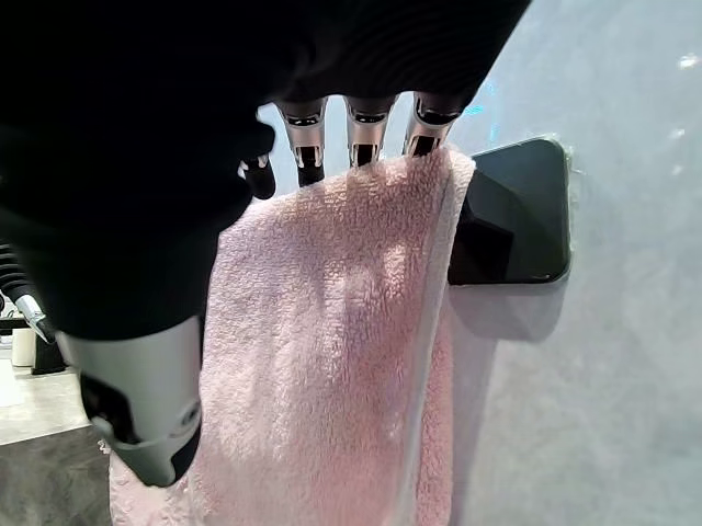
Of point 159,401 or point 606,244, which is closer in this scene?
point 159,401

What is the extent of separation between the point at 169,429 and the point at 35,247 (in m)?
0.045

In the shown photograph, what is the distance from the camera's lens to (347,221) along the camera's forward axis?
0.506 ft

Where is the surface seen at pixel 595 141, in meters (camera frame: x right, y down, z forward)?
(0.134, -0.071, 0.178)

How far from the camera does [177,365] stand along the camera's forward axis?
0.072 meters

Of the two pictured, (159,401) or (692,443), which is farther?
(692,443)

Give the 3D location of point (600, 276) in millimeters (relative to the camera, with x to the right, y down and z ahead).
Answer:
(131, -2, 170)

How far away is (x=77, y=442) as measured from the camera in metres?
0.406

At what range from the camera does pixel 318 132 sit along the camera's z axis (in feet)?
0.422

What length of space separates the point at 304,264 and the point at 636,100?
18.2cm

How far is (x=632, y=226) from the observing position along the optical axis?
163 millimetres

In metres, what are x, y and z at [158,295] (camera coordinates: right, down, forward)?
(-0.031, 0.003, 0.062)

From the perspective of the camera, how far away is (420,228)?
14.4 cm

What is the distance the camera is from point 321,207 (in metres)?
0.163

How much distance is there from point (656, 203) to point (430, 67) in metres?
0.149

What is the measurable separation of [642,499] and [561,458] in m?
0.032

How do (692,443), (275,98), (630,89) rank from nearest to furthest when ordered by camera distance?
(275,98) < (692,443) < (630,89)

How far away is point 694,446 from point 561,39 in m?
0.213

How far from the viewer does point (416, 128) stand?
12.5cm

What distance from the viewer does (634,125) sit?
6.59 inches

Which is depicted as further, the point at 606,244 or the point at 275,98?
the point at 606,244

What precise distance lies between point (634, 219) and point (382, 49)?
16.0 centimetres

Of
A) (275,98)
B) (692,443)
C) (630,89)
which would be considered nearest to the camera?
(275,98)
